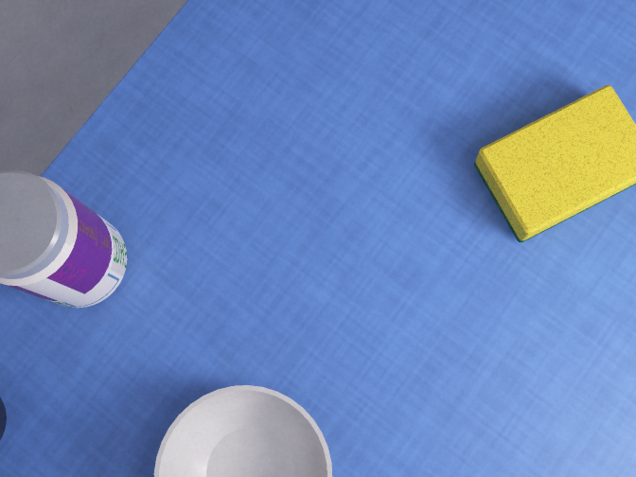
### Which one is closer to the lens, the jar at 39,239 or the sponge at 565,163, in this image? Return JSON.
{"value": "jar"}

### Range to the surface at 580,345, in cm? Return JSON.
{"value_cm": 54.6}

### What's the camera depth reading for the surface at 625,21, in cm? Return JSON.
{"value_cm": 59.2}

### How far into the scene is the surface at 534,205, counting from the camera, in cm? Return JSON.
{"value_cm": 53.5}

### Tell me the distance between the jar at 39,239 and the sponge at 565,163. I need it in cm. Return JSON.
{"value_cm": 32.9}

